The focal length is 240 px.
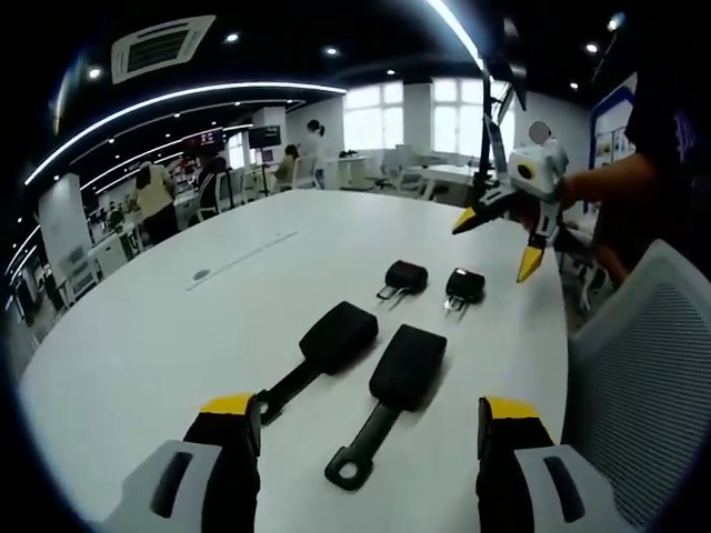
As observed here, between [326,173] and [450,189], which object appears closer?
[450,189]

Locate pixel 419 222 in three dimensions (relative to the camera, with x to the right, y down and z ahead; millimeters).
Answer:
(136, -153, 567)

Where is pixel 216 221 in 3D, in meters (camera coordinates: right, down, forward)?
(-0.552, -0.230, 0.724)

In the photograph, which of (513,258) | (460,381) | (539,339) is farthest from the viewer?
(513,258)

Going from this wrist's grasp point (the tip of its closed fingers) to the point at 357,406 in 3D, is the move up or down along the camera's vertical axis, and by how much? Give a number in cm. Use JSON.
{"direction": "down", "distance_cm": 5.2}

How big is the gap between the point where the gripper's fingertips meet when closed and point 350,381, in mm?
107

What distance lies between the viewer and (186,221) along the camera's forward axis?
1776 millimetres

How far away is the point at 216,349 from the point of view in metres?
0.245

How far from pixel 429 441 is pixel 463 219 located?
10.89 inches

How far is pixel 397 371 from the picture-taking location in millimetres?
189

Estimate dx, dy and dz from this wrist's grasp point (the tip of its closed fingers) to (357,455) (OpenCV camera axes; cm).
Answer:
(-1.0, 7.5, 3.2)

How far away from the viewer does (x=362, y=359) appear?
237mm

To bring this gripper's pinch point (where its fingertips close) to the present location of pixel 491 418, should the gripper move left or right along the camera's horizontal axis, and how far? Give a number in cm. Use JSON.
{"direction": "right", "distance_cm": 4.9}

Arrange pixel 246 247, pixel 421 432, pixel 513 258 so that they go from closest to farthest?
pixel 421 432 → pixel 513 258 → pixel 246 247

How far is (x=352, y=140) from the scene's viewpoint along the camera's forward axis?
4.399 m

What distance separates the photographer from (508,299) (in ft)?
0.998

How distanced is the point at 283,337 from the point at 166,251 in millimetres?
630

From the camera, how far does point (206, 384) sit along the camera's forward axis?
0.201 m

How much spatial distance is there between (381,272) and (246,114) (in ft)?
21.470

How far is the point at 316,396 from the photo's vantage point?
20.1 cm

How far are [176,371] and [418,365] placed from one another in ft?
0.935

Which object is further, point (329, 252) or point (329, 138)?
point (329, 138)

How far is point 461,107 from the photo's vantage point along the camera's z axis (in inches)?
117.48

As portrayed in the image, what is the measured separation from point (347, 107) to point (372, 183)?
2.323 m

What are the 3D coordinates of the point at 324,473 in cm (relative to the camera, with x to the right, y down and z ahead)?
(-3.1, 14.5, 13.5)

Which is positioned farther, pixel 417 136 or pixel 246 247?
pixel 417 136

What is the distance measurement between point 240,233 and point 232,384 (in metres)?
0.491
